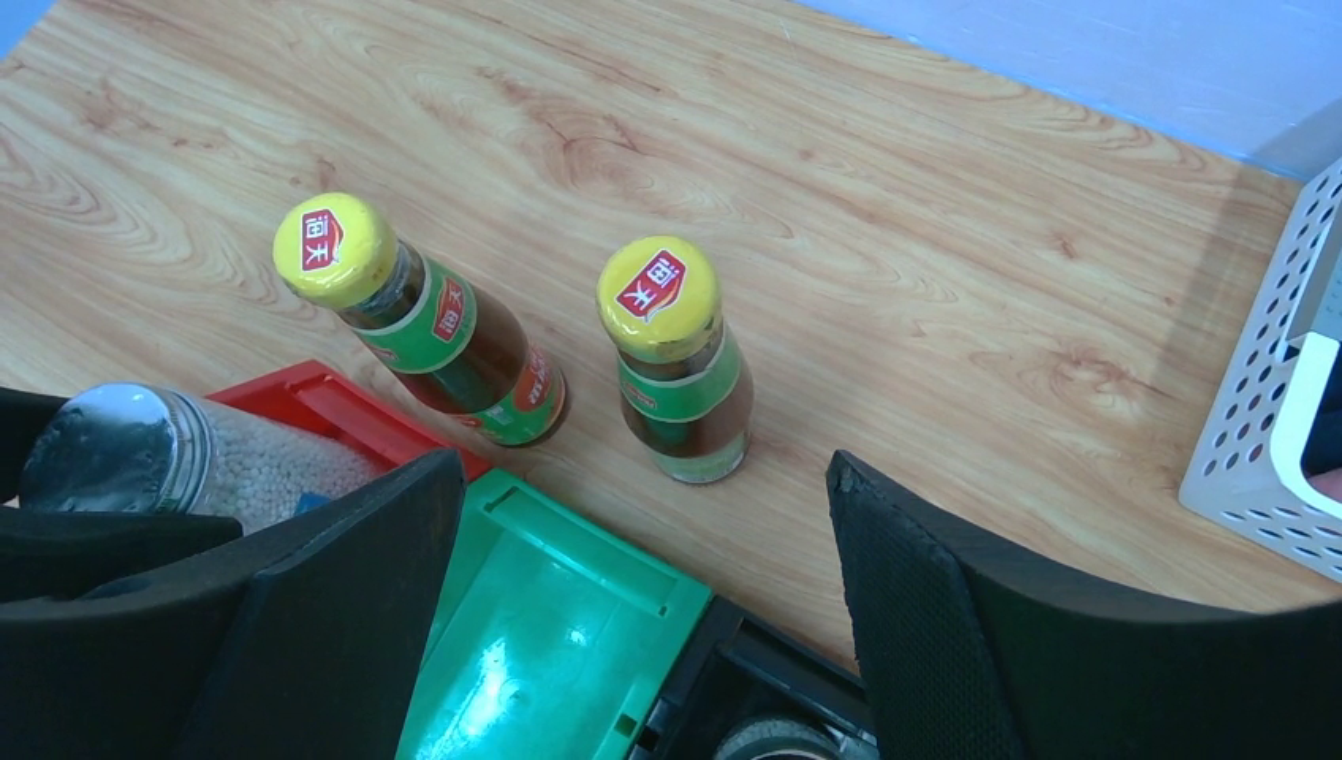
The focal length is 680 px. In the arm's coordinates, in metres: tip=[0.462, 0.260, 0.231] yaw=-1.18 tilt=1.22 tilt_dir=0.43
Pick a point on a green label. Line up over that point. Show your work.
Green label: at (668, 399)
Where the gripper would land: (693, 557)
Error right in the image ≈ 0.001 m
Error up in the image ≈ 0.033 m
Image right, in the arm's axes = (cos(yaw), sin(yaw)) = (cos(-1.18), sin(-1.18)) = (0.381, -0.925)
Image up, in the arm's axes = (-sin(yaw), cos(yaw)) = (0.925, 0.381)
Move = error right × image right + error up × image up = 0.001 × (0.381, -0.925) + 0.033 × (0.925, 0.381) = (0.031, 0.012) m
Goal = tip + move = (0.462, 0.260) + (0.031, 0.012) = (0.493, 0.272) m
Distance to move = √(0.031² + 0.012²) = 0.033 m
Lined up already (within 0.02 m)? 0.033 ≥ 0.02, so no
